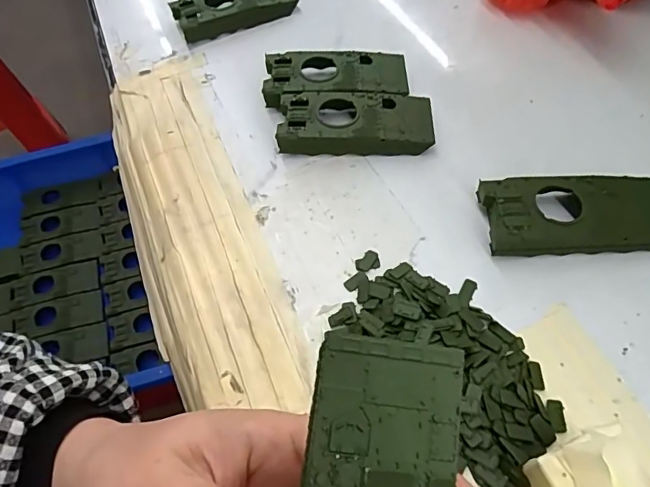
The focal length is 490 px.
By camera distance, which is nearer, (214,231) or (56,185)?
(214,231)

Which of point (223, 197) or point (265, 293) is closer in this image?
point (265, 293)

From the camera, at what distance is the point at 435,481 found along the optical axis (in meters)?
0.148

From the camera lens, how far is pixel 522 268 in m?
0.281

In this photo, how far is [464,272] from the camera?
11.09 inches

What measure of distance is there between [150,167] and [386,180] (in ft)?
0.534

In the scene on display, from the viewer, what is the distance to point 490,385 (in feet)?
0.763

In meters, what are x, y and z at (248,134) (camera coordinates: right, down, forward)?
(-0.056, -0.079, 0.356)

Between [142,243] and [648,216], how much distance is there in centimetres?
30.4

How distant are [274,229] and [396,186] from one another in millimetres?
85

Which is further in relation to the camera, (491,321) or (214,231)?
(214,231)

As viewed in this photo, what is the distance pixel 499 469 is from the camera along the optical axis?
222 mm

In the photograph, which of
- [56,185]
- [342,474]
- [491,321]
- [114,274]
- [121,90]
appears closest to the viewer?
[342,474]

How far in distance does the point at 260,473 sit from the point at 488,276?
168 millimetres

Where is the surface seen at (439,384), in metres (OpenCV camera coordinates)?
(0.036, 0.044, 0.155)

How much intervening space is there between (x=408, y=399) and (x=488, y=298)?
0.136 m

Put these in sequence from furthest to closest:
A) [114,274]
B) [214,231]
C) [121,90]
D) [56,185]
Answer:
[56,185]
[114,274]
[121,90]
[214,231]

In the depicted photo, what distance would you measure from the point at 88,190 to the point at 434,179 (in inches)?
21.65

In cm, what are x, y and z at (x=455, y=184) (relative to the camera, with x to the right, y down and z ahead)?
(8.7, -3.9, 32.5)

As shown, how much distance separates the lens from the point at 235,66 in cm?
40.0

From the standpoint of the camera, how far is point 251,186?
33.0 centimetres

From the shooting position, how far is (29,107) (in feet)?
4.044

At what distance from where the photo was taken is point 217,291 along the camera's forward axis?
27.8cm
